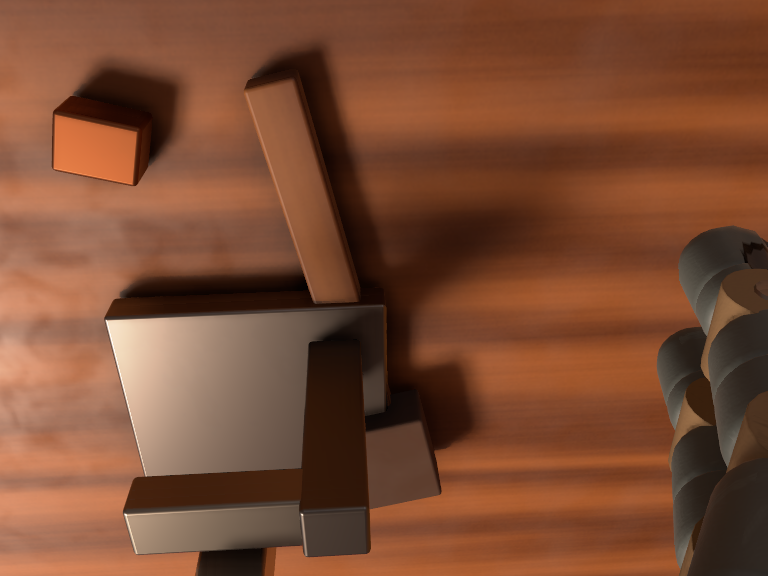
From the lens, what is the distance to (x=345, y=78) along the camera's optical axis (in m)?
0.297

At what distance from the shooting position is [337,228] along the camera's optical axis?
315mm

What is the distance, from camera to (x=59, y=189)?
1.033 ft

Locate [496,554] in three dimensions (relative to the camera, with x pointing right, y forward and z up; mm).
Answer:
(72, 457, -170)

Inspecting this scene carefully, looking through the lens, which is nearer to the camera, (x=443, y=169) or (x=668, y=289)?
(x=443, y=169)

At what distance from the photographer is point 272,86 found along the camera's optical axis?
0.282 metres

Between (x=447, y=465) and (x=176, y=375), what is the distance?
165 mm

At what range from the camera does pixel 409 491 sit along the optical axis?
0.378 meters

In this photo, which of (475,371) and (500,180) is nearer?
(500,180)

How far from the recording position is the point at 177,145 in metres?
0.308

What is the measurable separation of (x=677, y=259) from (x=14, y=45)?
31.0 centimetres

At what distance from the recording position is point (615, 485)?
0.431 metres

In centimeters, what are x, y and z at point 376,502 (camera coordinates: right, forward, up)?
(-0.4, 38.1, -11.4)

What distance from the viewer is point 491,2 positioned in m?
0.286

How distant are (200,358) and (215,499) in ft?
0.325

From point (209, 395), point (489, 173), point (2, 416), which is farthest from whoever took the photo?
point (2, 416)

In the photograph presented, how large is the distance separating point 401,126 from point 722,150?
0.147 meters

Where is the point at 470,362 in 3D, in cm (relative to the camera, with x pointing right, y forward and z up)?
(4.6, 37.7, -3.9)

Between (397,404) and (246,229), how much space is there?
0.118 meters

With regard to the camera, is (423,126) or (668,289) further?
(668,289)

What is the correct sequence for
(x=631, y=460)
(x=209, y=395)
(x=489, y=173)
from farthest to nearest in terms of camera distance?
(x=631, y=460)
(x=209, y=395)
(x=489, y=173)

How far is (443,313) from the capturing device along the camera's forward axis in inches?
14.18

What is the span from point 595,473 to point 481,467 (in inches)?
2.74
